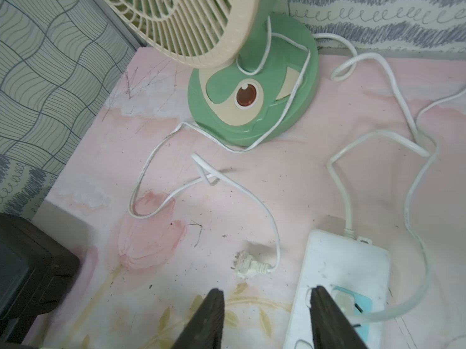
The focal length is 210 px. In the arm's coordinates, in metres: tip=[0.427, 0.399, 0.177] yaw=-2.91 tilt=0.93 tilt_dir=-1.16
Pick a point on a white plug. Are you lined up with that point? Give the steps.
White plug: at (344, 300)
Going straight down, the gripper lands at: (295, 293)
Gap right in the image ≈ 0.045 m
Gap up in the image ≈ -0.004 m
Image right, in the arm's axes = (cos(yaw), sin(yaw)) = (cos(-2.91), sin(-2.91)) = (-0.973, -0.230)
Image up, in the arm's axes = (-sin(yaw), cos(yaw)) = (0.230, -0.973)
Move = gap right × image right + gap up × image up = 0.045 × (-0.973, -0.230) + (-0.004) × (0.230, -0.973) = (-0.045, -0.006) m
Target = tip + move = (0.427, 0.399) + (-0.045, -0.006) = (0.382, 0.393) m
Length of the move = √((-0.045)² + (-0.006)²) = 0.045 m
Lined up (within 0.02 m)? 0.045 ≥ 0.02, so no
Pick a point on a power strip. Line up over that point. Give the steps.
Power strip: at (341, 263)
Going straight down, the gripper lands at: (295, 293)
Gap right in the image ≈ 0.046 m
Gap up in the image ≈ 0.025 m
Image right, in the arm's axes = (cos(yaw), sin(yaw)) = (cos(-2.91), sin(-2.91)) = (-0.973, -0.230)
Image up, in the arm's axes = (-sin(yaw), cos(yaw)) = (0.230, -0.973)
Move = gap right × image right + gap up × image up = 0.046 × (-0.973, -0.230) + 0.025 × (0.230, -0.973) = (-0.039, -0.035) m
Target = tip + move = (0.427, 0.399) + (-0.039, -0.035) = (0.388, 0.364) m
Length of the move = √((-0.039)² + (-0.035)²) = 0.052 m
Lined up before moving (within 0.02 m)? 0.052 ≥ 0.02, so no
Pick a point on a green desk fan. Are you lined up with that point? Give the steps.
Green desk fan: at (252, 91)
Going straight down, the gripper lands at: (295, 293)
Gap right in the image ≈ -0.044 m
Gap up in the image ≈ 0.237 m
Image right, in the arm's axes = (cos(yaw), sin(yaw)) = (cos(-2.91), sin(-2.91)) = (-0.973, -0.230)
Image up, in the arm's axes = (-sin(yaw), cos(yaw)) = (0.230, -0.973)
Move = gap right × image right + gap up × image up = -0.044 × (-0.973, -0.230) + 0.237 × (0.230, -0.973) = (0.097, -0.220) m
Target = tip + move = (0.427, 0.399) + (0.097, -0.220) = (0.524, 0.179) m
Length of the move = √(0.097² + (-0.220)²) = 0.240 m
Lined up (within 0.02 m)? 0.240 ≥ 0.02, so no
